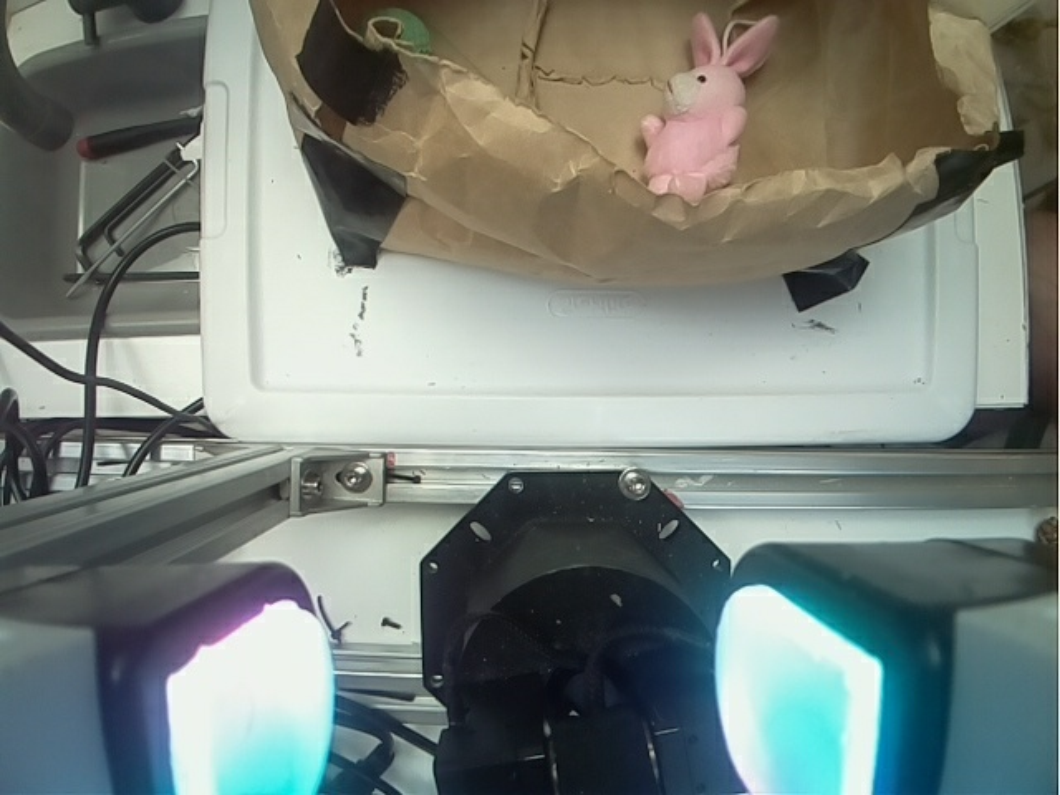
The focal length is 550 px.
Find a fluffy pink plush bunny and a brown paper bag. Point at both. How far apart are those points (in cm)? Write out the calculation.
Fluffy pink plush bunny: at (693, 149), depth ≈ 25.1 cm
Brown paper bag: at (903, 98), depth ≈ 23.9 cm
Gap across the image ≈ 10.5 cm
Depth gap = 25.1 - 23.9 = 1.2 cm
Total distance = √(gap across the image² + depth gap²) = √(10.5² + 1.2²) = 10.6 cm
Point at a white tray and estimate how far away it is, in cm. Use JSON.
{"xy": [409, 351], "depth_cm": 27.7}
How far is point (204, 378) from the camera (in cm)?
27.7
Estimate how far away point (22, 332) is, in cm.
28.7
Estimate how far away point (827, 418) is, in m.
0.271
